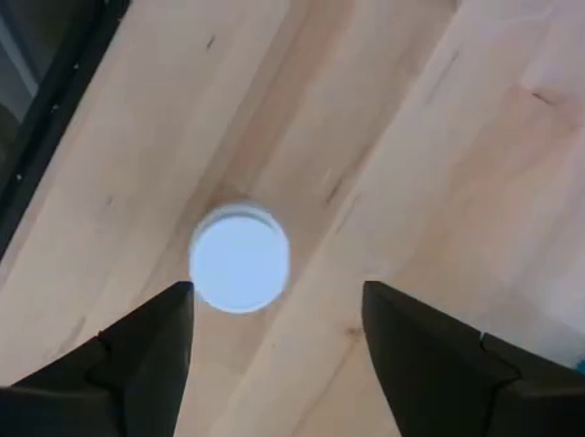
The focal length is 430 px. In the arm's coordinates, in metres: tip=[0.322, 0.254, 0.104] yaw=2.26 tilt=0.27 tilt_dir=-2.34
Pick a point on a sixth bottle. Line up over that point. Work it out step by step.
Sixth bottle: pixel (240, 260)
Spot straight below the gripper: (280, 273)
Gap right in the image ~ -0.014 m
Gap up in the image ~ 0.005 m
Image right, in the arm's axes = (cos(yaw), sin(yaw)) = (cos(2.26), sin(2.26)) = (-0.636, 0.772)
Image up, in the arm's axes = (-sin(yaw), cos(yaw)) = (-0.772, -0.636)
Move = gap right * image right + gap up * image up = -0.014 * (-0.636, 0.772) + 0.005 * (-0.772, -0.636) = (0.005, -0.014) m
Goal = tip + move = (0.322, 0.254) + (0.005, -0.014) = (0.327, 0.240) m
Distance to move = sqrt(0.005**2 + (-0.014)**2) = 0.015 m
Lined up to begin with (within 0.02 m)? 0.015 < 0.02, so yes
